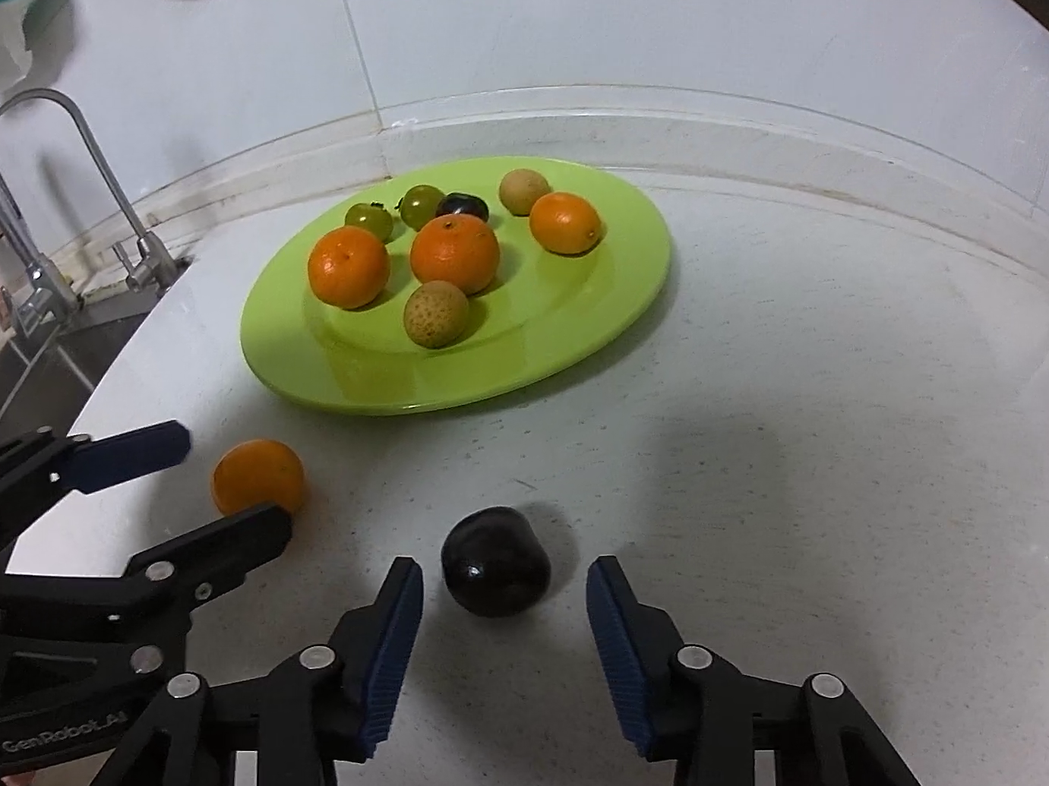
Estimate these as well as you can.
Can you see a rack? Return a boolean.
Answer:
False
